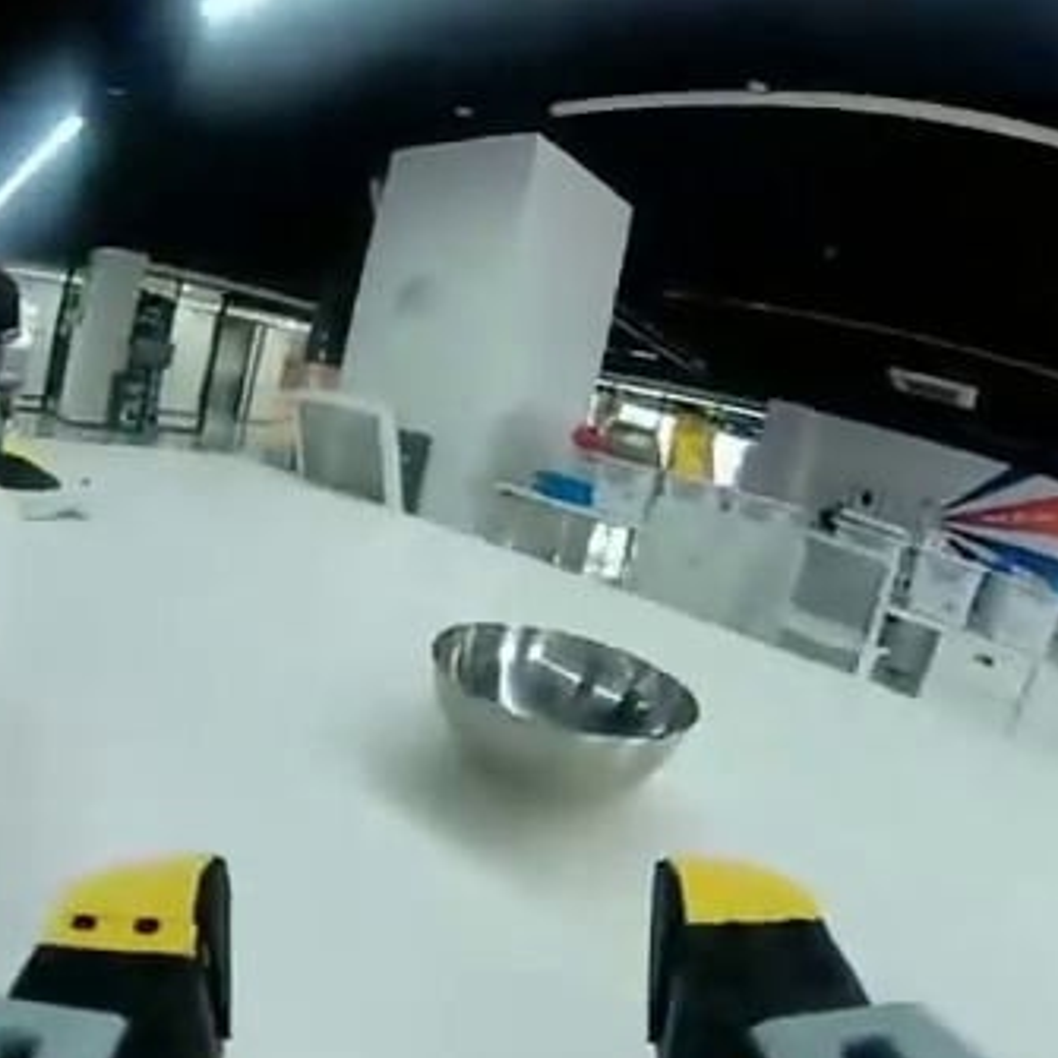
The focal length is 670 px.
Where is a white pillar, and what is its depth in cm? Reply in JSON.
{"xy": [491, 276], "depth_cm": 311.2}
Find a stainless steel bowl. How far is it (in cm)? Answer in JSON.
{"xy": [595, 705], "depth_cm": 51.5}
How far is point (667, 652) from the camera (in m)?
0.893
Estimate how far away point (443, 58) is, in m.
2.583
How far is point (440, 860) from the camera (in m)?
0.367
